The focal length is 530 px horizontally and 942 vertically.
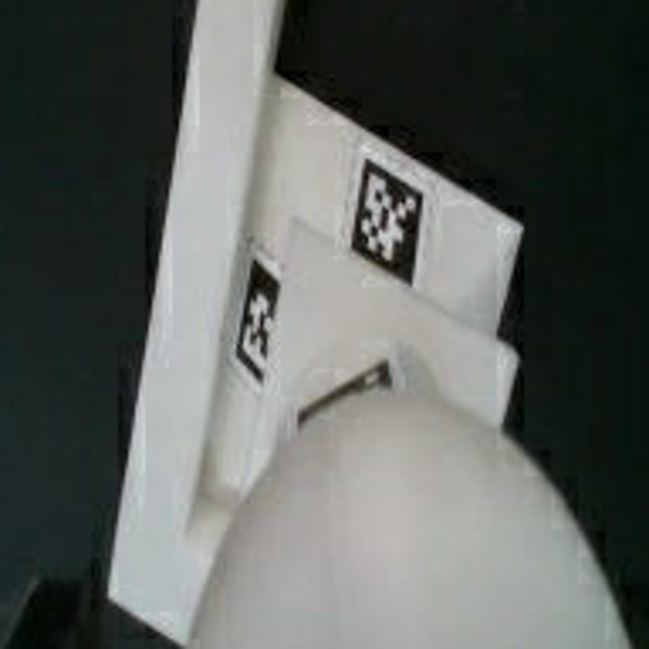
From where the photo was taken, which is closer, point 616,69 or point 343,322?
point 343,322

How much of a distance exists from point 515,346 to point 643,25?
0.234 feet

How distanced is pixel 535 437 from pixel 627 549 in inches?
1.72

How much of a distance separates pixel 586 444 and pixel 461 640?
0.15m

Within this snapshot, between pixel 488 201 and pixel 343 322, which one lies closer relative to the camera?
pixel 343 322

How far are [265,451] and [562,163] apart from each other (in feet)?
0.39

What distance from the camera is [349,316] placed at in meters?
0.12

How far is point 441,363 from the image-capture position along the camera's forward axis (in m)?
0.13

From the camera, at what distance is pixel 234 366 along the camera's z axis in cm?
18.1

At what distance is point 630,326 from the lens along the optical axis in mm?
191

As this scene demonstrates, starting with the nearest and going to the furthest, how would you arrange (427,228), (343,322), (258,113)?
(343,322), (258,113), (427,228)

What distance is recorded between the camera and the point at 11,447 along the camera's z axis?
0.20 meters

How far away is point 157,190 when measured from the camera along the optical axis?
0.604ft

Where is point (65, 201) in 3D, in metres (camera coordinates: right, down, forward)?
(-0.090, -0.024, 0.184)

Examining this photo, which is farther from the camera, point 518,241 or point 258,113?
point 518,241

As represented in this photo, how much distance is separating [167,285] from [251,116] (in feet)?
0.12

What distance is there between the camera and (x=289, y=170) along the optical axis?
0.561 feet

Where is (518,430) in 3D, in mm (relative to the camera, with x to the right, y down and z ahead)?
(71, 22, 196)

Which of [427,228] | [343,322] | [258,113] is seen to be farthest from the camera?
[427,228]

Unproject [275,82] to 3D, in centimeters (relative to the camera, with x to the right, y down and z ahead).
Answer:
(-1.6, -4.4, 17.2)

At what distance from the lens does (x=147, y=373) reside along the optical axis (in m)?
0.16

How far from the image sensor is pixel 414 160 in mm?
183

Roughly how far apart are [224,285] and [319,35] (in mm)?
58
